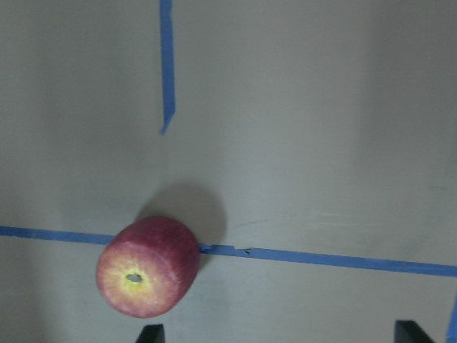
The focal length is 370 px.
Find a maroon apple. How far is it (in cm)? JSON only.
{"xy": [147, 267], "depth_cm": 27.4}
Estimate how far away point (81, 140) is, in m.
0.315
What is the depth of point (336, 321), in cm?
32.9
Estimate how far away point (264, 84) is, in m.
0.280
